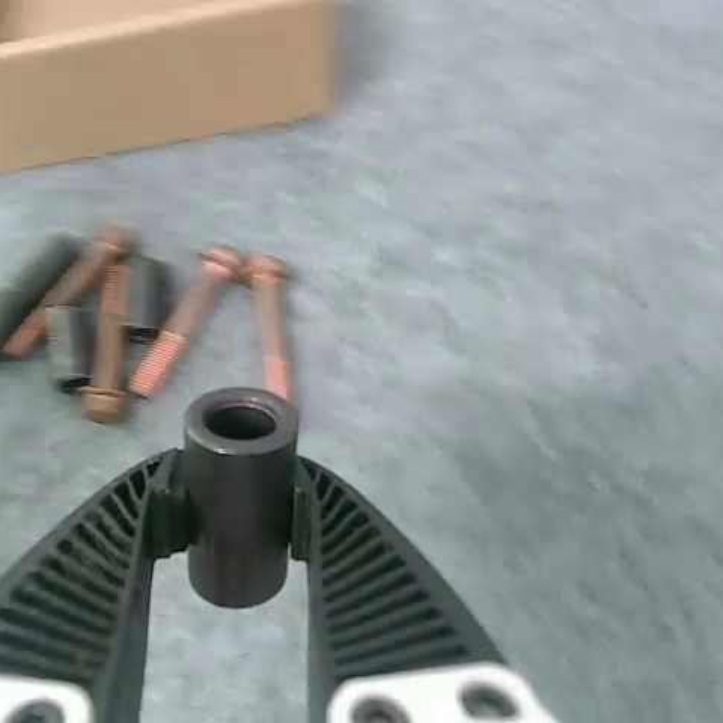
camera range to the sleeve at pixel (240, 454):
11.2 centimeters
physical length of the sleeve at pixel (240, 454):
4.2 centimeters
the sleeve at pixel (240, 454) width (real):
1.9 centimeters
